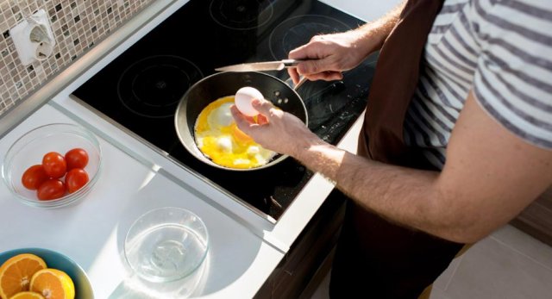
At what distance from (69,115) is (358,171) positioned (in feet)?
2.07

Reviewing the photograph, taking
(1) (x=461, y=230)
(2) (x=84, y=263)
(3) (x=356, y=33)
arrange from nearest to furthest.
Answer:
(1) (x=461, y=230) → (2) (x=84, y=263) → (3) (x=356, y=33)

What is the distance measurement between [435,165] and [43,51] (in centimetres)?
81

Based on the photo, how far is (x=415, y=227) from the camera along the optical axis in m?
0.83

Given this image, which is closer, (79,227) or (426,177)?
(426,177)

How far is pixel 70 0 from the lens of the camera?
1.10 metres

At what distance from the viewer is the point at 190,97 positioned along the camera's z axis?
3.76 feet

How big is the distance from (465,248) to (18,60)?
1.07m

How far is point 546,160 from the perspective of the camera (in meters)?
0.62

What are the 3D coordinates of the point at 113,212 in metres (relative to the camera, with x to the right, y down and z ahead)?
(-0.31, 0.12, 1.00)

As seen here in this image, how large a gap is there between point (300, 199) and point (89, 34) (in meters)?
0.63

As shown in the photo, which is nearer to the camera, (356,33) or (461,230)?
(461,230)

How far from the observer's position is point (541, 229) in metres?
1.83

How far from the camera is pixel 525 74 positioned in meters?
0.60

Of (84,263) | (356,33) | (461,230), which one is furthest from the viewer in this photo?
(356,33)

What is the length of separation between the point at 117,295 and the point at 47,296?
116mm

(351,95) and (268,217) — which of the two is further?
(351,95)

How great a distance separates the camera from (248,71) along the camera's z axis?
3.85ft

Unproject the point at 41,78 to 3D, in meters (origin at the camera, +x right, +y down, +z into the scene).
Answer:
(-0.51, -0.15, 1.16)

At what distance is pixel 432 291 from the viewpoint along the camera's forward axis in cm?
178

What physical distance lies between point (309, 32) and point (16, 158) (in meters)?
0.75

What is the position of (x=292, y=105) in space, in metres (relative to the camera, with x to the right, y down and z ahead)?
(0.04, -0.10, 1.18)

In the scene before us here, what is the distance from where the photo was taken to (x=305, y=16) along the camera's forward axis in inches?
55.2
